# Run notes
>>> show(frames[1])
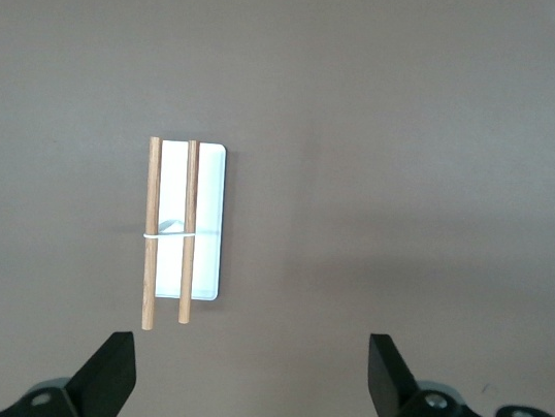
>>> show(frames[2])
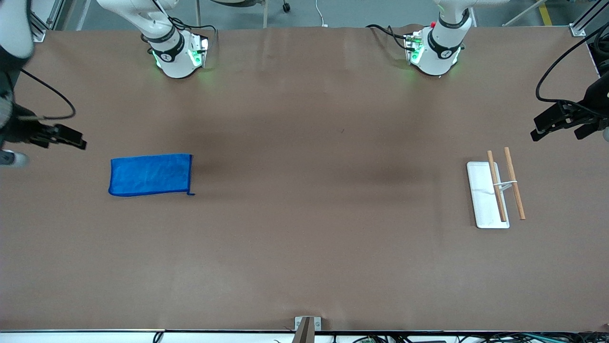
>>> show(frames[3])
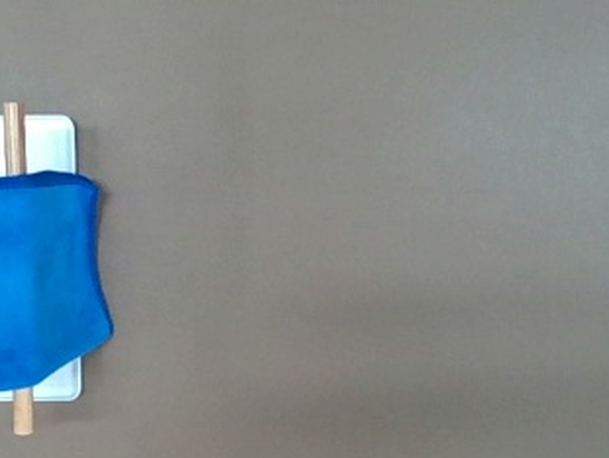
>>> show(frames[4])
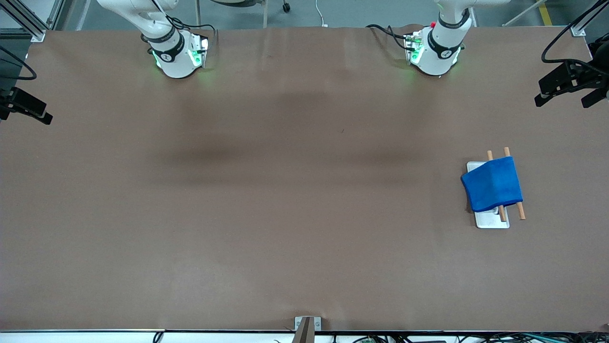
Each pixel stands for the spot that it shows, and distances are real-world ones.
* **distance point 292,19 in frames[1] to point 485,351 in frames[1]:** 602 millimetres.
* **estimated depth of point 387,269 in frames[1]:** 626 millimetres.
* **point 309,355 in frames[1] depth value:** 637 millimetres.
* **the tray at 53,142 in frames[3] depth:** 612 millimetres.
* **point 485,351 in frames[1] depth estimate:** 642 millimetres.
